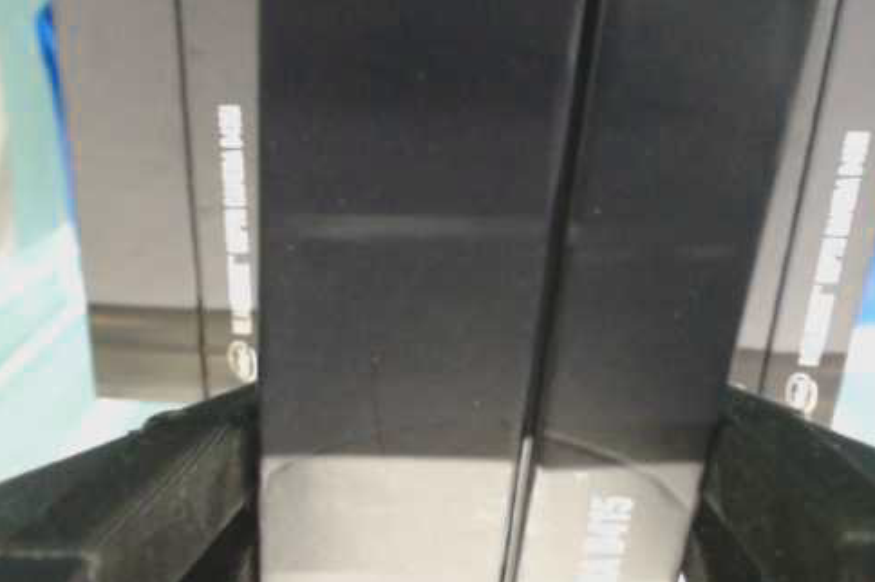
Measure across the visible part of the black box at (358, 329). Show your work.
True span ~ 2.9 cm
Edges: (261, 329), (536, 329)
Apparent span = 536 - 261 = 275 px
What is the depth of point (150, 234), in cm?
30.1
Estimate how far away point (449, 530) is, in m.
0.14
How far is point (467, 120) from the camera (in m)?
0.11
